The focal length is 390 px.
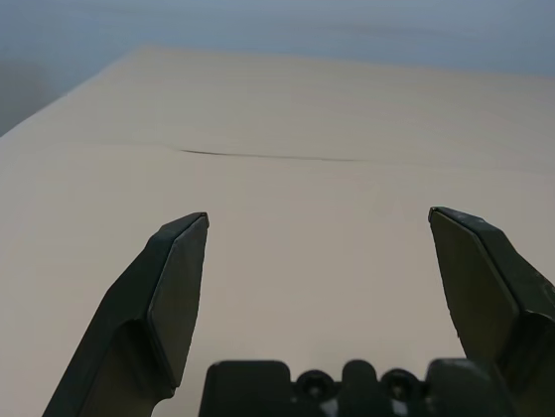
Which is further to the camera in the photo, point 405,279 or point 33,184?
point 33,184

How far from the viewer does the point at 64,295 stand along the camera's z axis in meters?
0.212

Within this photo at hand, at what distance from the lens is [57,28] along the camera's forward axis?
83.4 cm

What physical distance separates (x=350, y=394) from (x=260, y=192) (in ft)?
0.903

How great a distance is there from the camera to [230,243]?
0.871 ft

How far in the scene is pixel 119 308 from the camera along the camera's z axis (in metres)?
0.078

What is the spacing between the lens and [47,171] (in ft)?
1.079

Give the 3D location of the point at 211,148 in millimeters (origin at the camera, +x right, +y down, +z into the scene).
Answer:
(-66, -61, 399)

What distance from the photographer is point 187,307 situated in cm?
10.3

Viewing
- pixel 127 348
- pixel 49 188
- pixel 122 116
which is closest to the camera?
pixel 127 348

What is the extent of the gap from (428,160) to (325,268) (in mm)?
233

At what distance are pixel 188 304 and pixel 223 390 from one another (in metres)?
0.044

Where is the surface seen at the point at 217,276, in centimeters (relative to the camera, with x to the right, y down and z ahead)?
(-3.5, 4.1, 23.5)

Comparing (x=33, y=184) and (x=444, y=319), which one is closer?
(x=444, y=319)

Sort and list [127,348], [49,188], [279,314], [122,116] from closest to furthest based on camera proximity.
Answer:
1. [127,348]
2. [279,314]
3. [49,188]
4. [122,116]

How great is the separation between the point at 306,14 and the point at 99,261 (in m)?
0.705

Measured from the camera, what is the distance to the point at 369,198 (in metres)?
0.339

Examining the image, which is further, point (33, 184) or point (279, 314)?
point (33, 184)

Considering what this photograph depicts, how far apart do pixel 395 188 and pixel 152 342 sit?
0.311 m

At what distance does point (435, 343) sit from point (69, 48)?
93.8cm

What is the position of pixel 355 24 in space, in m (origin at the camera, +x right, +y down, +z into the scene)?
(0.158, -0.371, 0.784)

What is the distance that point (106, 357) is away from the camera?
0.229 ft

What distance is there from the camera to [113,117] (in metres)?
0.449
